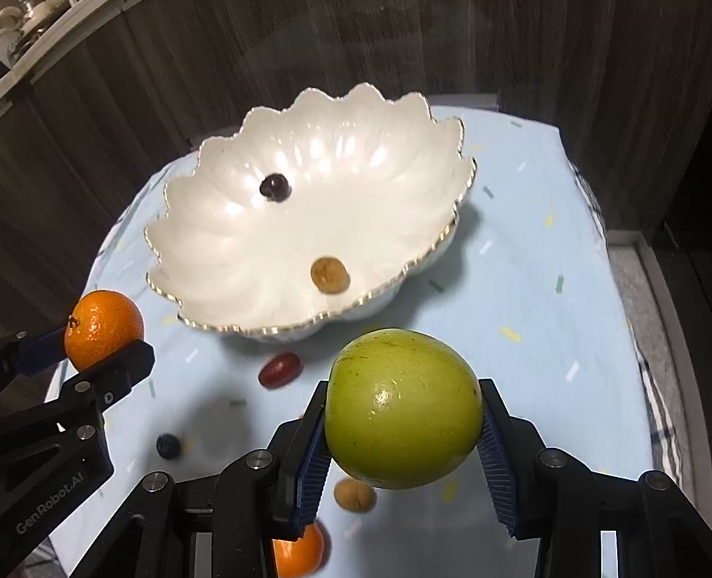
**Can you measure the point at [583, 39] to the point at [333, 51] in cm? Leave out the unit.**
38.8

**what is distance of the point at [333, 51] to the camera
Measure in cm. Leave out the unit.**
48.1

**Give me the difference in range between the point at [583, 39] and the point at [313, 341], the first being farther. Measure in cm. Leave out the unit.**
10.7

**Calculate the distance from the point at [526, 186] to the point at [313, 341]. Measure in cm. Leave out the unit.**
23.4

